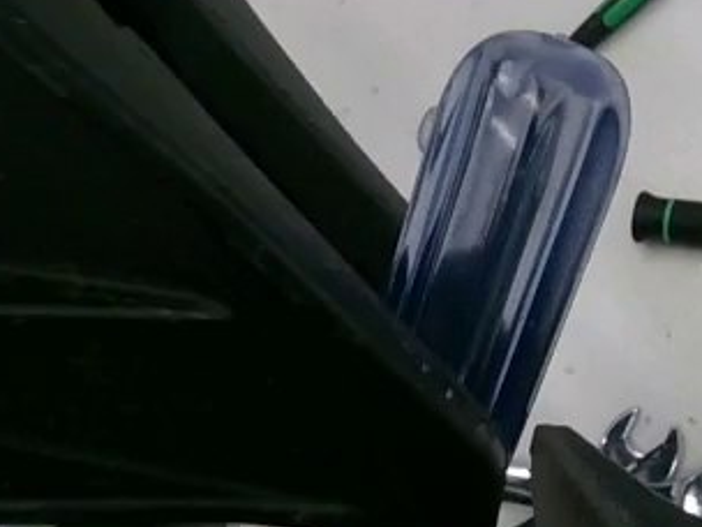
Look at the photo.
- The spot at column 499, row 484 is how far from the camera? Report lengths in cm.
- It's about 9.8 cm away.
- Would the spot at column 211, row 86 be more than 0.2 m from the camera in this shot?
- no
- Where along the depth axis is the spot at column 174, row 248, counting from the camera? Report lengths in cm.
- About 9.0 cm.
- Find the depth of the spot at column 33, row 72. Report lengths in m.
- Close to 0.084 m.
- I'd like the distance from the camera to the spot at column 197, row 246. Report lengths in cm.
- The camera is 9.0 cm from the spot at column 197, row 246.
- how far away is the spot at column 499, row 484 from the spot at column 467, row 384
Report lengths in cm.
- About 1.1 cm apart.
